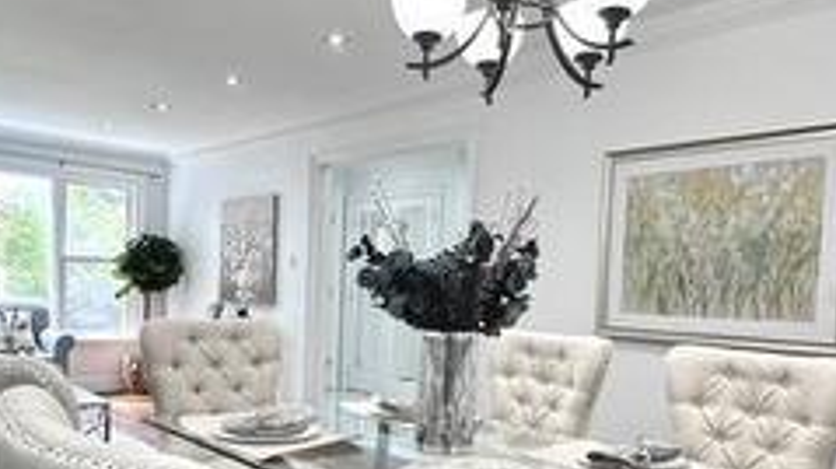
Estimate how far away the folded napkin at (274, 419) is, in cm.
200.0
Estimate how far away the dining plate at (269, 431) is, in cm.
193.5
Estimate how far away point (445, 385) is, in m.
1.940
